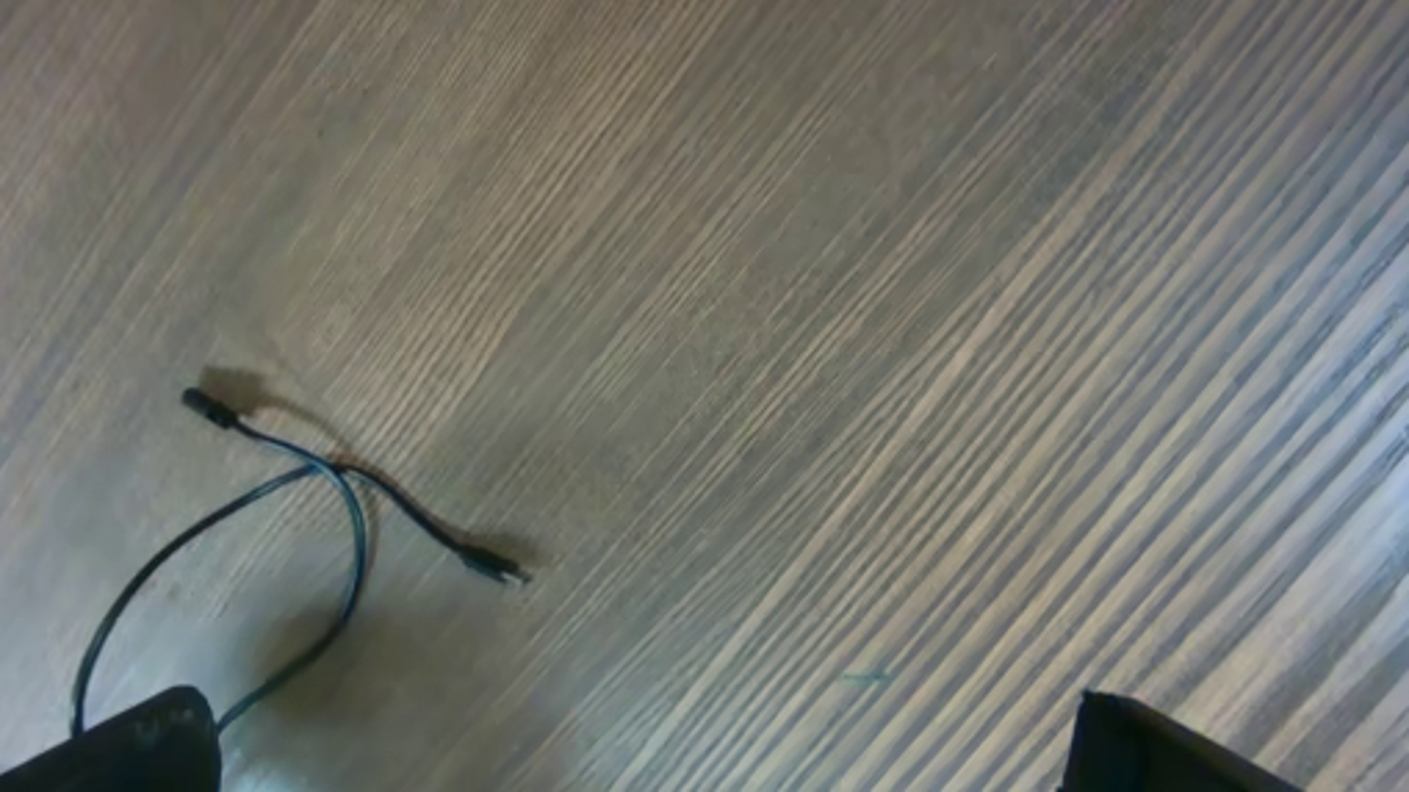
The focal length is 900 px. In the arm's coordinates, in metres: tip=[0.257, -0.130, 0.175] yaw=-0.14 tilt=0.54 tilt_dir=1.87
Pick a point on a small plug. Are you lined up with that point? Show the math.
Small plug: pixel (200, 400)
Where the gripper would land: (806, 557)
Offset right in the image ≈ -0.225 m
Offset up in the image ≈ 0.051 m
Image right, in the arm's axes = (cos(yaw), sin(yaw)) = (cos(-0.14), sin(-0.14)) = (0.990, -0.140)
Image up, in the arm's axes = (-sin(yaw), cos(yaw)) = (0.140, 0.990)
Move = offset right · image right + offset up · image up = -0.225 · (0.990, -0.140) + 0.051 · (0.140, 0.990) = (-0.216, 0.082) m
Goal = tip + move = (0.257, -0.130) + (-0.216, 0.082) = (0.041, -0.048) m
Length of the move = √((-0.216)² + 0.082²) = 0.231 m
Lined up (within 0.02 m)? 0.231 ≥ 0.02, so no
